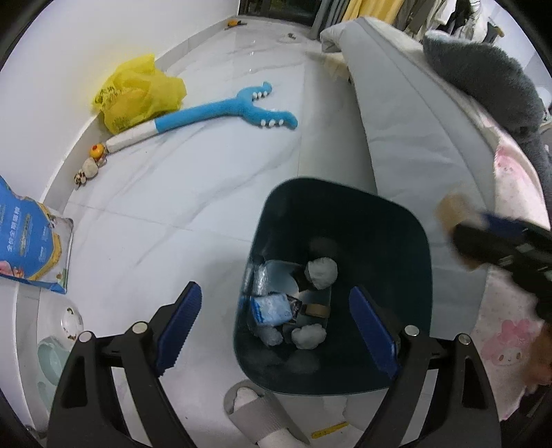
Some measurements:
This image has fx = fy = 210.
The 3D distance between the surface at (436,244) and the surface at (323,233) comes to 17.9 cm.
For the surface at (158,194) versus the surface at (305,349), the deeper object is the surface at (158,194).
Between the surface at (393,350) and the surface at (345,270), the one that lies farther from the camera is the surface at (345,270).
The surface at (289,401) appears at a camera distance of 35.2 cm.
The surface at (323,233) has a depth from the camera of 33.7 cm.
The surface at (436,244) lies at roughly 21.3 cm from the camera.
